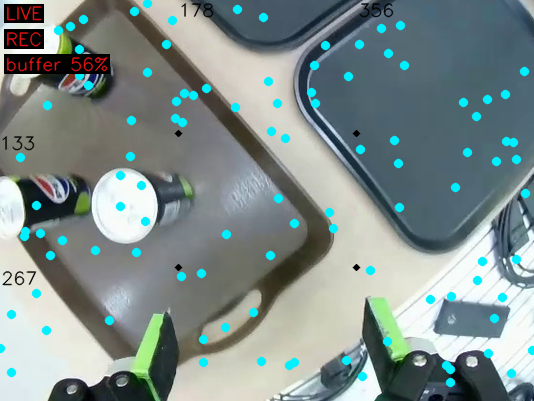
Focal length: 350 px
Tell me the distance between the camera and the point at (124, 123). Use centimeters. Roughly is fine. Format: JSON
{"result_cm": 34}
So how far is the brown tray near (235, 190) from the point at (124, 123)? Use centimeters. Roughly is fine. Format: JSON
{"result_cm": 14}
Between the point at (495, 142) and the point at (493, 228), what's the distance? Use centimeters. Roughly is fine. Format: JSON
{"result_cm": 23}
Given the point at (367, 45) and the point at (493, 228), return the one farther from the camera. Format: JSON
{"result": "point at (493, 228)"}
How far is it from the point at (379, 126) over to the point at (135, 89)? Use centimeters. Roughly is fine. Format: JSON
{"result_cm": 26}
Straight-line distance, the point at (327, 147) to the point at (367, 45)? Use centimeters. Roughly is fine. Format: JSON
{"result_cm": 12}
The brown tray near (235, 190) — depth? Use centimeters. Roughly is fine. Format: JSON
{"result_cm": 35}
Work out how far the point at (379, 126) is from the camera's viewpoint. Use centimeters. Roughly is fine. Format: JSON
{"result_cm": 34}
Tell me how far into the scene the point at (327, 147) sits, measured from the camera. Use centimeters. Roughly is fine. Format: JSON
{"result_cm": 35}
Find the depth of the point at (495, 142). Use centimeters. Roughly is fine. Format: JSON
{"result_cm": 34}
